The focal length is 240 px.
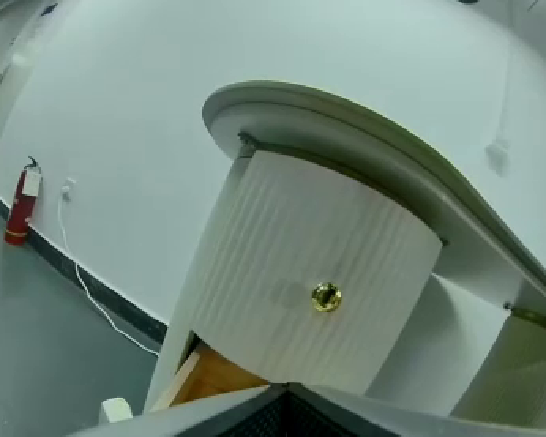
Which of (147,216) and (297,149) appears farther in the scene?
(147,216)

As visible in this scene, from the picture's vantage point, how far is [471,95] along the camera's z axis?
31.46 inches

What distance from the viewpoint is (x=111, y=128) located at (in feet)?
3.519

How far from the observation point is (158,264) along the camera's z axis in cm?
91.2

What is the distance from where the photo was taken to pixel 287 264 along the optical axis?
23.0 cm

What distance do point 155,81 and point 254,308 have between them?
4.114 feet

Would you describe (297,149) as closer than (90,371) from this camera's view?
Yes

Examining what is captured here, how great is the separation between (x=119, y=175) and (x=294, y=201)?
107.7 cm

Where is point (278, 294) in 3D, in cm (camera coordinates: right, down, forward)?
(0.5, 7.5, 22.7)

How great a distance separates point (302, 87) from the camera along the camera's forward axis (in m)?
0.212

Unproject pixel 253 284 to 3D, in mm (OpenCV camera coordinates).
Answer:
(-21, 67, 237)

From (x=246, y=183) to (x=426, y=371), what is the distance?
0.921 meters

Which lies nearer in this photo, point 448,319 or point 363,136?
point 363,136

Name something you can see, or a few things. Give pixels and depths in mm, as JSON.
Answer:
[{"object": "brass knob", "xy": [327, 294], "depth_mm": 220}]

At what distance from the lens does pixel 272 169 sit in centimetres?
25.8

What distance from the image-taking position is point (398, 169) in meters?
0.211

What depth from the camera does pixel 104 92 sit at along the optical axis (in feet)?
3.701

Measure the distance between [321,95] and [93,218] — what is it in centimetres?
120.6
